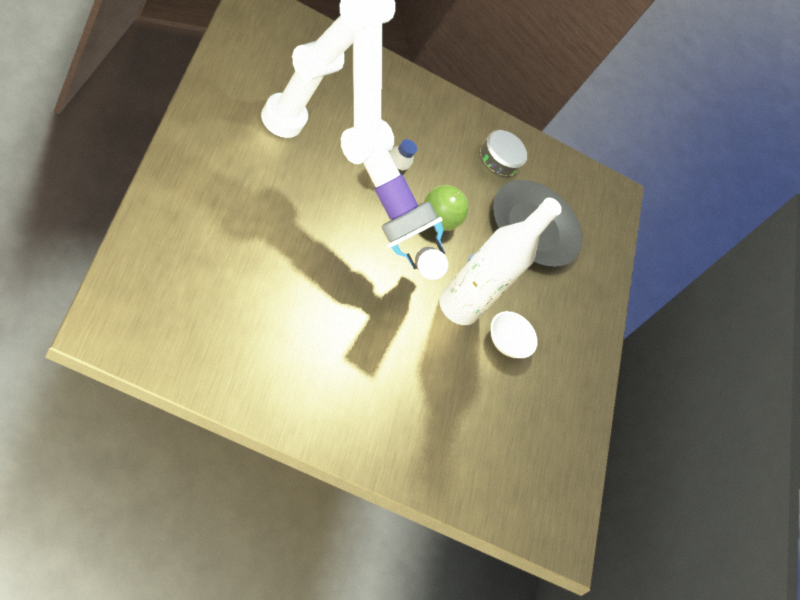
Where along the depth axis is pixel (x=534, y=198), counting from the camera?
Answer:
235 cm
How far into the scene is the bottle at (x=431, y=262), counting from the camera?
Answer:
196 cm
How far into the scene is the bowl at (x=513, y=335), counting from the camera?
Answer:
216 cm
Please tell me the depth of the can at (x=503, y=152) as seen from the camera.
Answer:
233 cm
